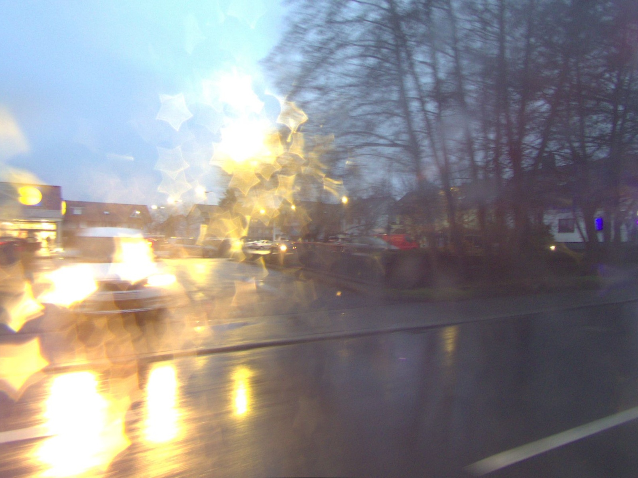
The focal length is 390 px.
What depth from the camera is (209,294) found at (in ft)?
31.9

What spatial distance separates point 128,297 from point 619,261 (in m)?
24.9

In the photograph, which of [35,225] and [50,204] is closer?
[50,204]

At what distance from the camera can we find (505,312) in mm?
8745

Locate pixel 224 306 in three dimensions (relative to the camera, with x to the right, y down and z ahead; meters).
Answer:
(-2.08, 1.42, 8.59)

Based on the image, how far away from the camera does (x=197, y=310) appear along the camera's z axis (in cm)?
817

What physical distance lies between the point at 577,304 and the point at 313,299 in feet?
21.8

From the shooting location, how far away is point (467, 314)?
27.6 feet

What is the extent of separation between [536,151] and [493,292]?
672cm

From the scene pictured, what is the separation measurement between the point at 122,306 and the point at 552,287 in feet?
39.5

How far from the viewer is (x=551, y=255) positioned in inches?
936

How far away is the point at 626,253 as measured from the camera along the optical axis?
25.6m

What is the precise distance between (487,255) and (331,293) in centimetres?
753

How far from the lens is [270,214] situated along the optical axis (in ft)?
59.0

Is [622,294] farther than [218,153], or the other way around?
[218,153]

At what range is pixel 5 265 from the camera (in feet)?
34.0

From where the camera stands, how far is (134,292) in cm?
680

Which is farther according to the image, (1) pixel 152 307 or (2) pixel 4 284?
(2) pixel 4 284

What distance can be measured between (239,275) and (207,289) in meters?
3.07

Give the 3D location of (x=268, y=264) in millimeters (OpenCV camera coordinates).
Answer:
(-2238, 1093, 17300)

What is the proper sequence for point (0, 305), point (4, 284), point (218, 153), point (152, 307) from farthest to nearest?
point (218, 153)
point (4, 284)
point (0, 305)
point (152, 307)

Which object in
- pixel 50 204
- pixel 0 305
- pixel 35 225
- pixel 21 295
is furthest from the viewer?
pixel 35 225

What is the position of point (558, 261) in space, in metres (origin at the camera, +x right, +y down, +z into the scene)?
(13.71, 1.25, 22.72)
